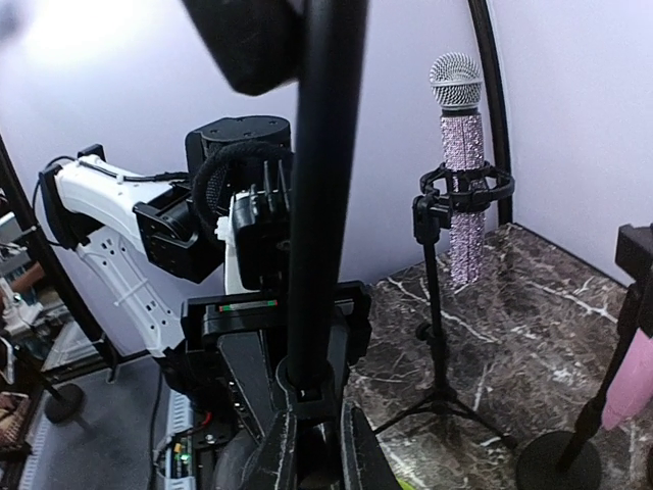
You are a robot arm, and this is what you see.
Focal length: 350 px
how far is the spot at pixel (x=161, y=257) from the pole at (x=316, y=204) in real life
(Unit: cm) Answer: Around 23.9 cm.
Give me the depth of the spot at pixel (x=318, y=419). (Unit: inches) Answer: The spot at pixel (x=318, y=419) sits about 3.3 in away.
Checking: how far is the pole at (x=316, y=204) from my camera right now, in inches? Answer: It's about 2.7 in away.
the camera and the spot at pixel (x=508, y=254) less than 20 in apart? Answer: No.
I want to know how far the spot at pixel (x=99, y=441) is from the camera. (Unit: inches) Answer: It's about 19.2 in away.
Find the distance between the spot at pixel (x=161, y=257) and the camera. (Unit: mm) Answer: 270 mm or so.
